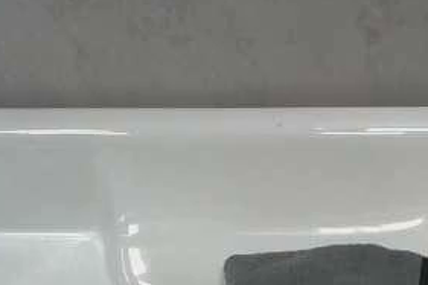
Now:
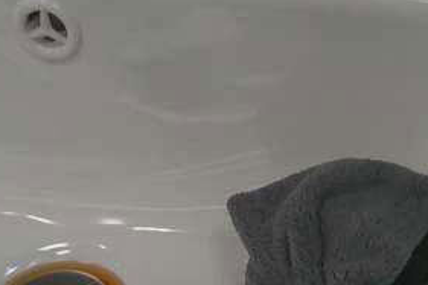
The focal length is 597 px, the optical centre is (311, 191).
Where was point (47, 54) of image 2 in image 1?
out of view
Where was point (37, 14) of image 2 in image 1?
out of view
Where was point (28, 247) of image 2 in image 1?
out of view
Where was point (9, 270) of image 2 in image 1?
out of view
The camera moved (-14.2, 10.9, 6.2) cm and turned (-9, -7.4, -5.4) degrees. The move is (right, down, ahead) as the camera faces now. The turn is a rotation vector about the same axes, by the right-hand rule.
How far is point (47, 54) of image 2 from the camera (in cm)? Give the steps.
Same point in image 1: out of view, so can't triangulate
Estimated depth ≈ 26.1 cm
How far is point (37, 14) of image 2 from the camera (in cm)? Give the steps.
Same point in image 1: out of view, so can't triangulate
Estimated depth ≈ 25.1 cm
